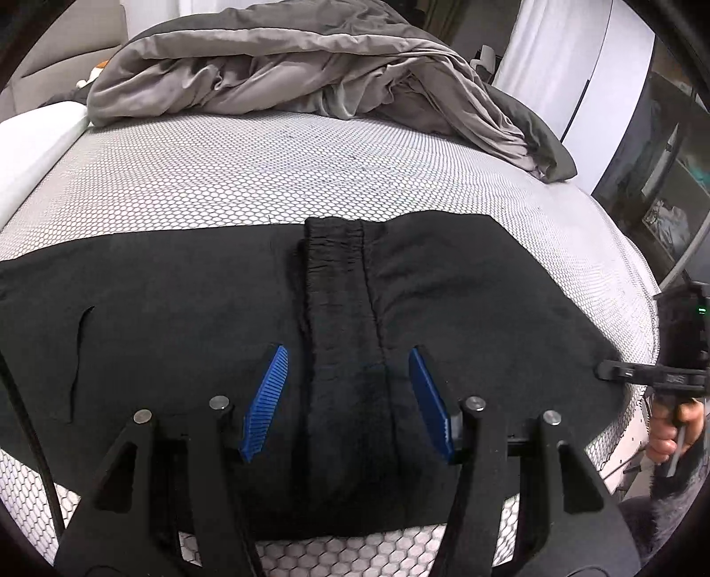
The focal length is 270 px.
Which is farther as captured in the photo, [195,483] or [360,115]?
[360,115]

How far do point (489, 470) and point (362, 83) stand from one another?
0.677 meters

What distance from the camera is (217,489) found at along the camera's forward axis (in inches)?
1.71

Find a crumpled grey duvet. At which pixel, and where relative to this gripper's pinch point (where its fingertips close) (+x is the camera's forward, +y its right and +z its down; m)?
(289, 71), offset (0.303, -0.120, -0.467)

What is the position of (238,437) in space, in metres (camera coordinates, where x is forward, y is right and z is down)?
(0.063, -0.030, 0.042)

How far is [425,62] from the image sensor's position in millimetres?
445

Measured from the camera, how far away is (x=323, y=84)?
49.3 centimetres

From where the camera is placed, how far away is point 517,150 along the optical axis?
0.698m

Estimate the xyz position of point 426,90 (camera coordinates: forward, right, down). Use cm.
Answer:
(52.8, 19.0, -46.6)

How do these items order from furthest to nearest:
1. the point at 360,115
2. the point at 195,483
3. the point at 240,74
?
1. the point at 360,115
2. the point at 240,74
3. the point at 195,483

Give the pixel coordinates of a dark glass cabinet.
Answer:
(666, 169)

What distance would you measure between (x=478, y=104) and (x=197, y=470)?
822 millimetres

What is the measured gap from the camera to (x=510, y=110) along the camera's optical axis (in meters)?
0.672

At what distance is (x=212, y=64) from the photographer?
0.363m

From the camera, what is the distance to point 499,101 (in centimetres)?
68.1

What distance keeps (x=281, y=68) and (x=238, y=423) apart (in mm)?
600

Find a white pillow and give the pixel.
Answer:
[31,147]

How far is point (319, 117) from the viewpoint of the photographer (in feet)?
1.840

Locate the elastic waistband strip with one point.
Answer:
(342, 302)

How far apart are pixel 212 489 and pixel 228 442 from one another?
0.018 m

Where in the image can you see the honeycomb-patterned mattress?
(266,169)

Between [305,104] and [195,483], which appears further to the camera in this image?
[305,104]
